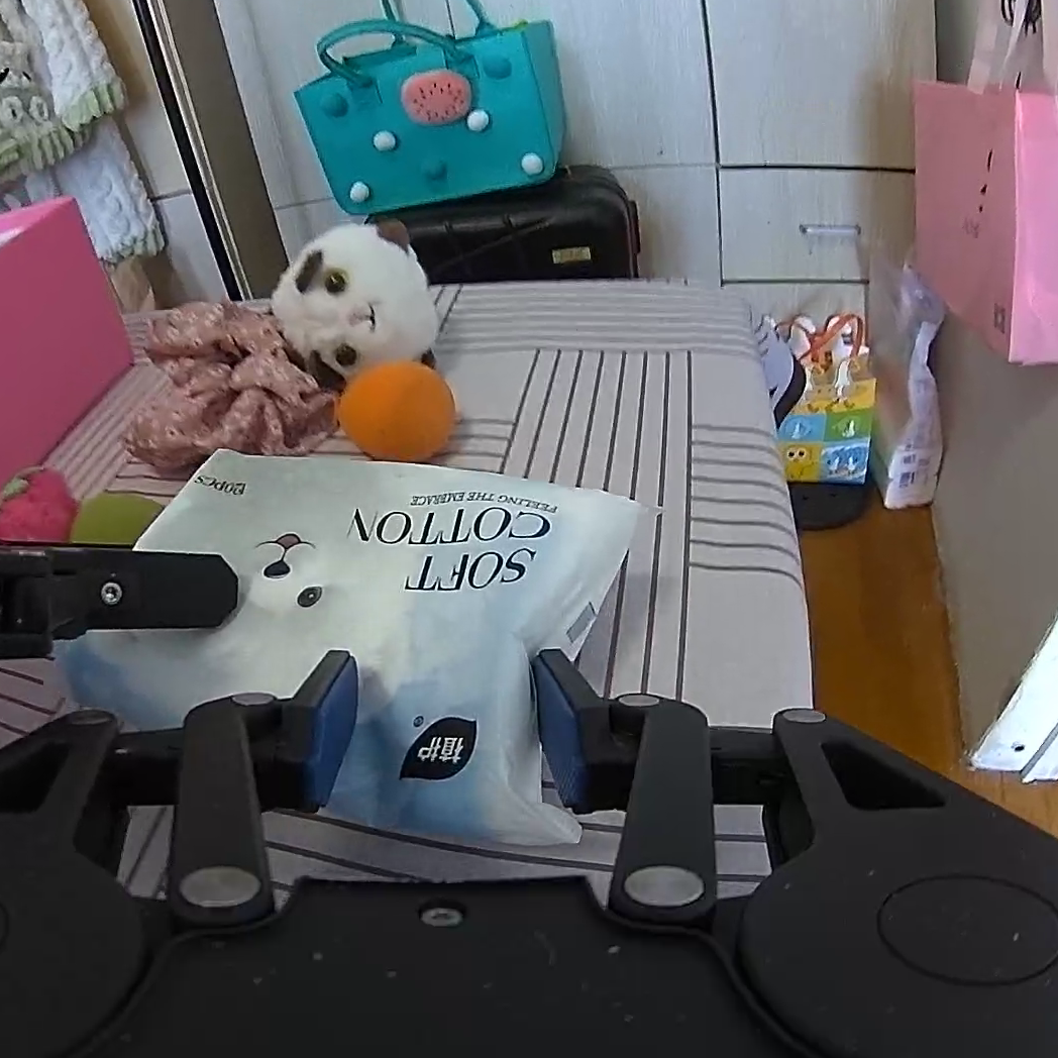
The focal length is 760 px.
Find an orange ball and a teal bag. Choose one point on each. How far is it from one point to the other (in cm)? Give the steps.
Orange ball: pixel (399, 414), depth ~ 28.2 cm
Teal bag: pixel (433, 117), depth ~ 82.8 cm
Offset in the image plane ~ 43.1 cm
Depth offset = 82.8 - 28.2 = 54.6 cm
Straight-line distance = sqrt(offset in the image plane**2 + depth offset**2) = sqrt(43.1**2 + 54.6**2) = 69.6 cm
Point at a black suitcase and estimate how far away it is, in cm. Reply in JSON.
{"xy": [573, 227], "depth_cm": 86.8}
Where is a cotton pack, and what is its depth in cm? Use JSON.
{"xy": [438, 573], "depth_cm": 16.0}
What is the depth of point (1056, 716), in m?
0.62
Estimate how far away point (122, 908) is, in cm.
5.1
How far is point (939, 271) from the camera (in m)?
0.72
